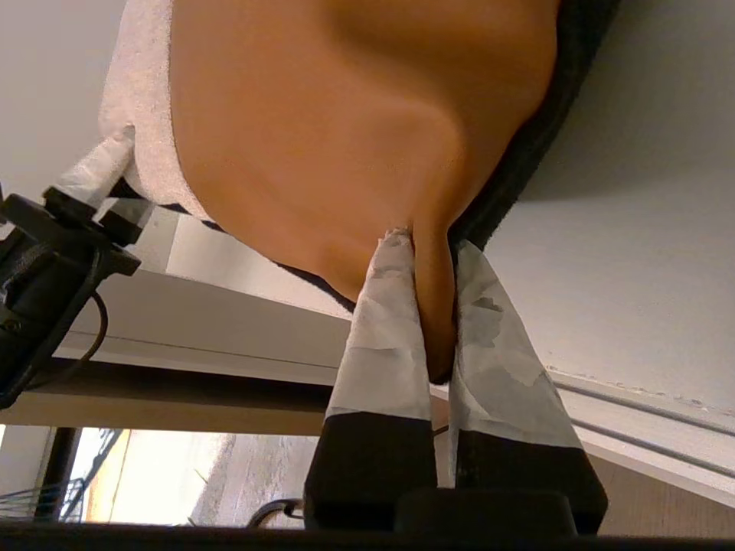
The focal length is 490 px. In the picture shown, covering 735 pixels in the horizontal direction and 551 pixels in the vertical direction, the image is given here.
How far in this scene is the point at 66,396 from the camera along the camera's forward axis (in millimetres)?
686

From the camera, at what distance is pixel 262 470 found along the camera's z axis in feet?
4.572

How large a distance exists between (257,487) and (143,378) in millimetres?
749

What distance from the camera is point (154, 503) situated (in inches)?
81.11

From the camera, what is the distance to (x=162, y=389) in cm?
78.5

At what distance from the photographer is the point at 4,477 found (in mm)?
3242

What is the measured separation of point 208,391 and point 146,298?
264mm

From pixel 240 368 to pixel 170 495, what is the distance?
5.053 feet

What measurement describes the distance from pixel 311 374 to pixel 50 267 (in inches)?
19.58

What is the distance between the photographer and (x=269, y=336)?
2.373ft

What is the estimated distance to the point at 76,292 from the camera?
350mm

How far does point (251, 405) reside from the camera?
84.6 centimetres

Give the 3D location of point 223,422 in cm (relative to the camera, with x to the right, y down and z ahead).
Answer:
(-23.7, 24.2, 81.9)

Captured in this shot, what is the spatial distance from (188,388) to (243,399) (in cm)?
9.3

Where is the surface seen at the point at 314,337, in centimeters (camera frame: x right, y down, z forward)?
(-8.2, 9.7, 76.9)

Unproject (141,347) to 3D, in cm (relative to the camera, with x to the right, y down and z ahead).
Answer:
(-28.5, 9.1, 62.9)

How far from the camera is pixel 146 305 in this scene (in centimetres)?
62.2
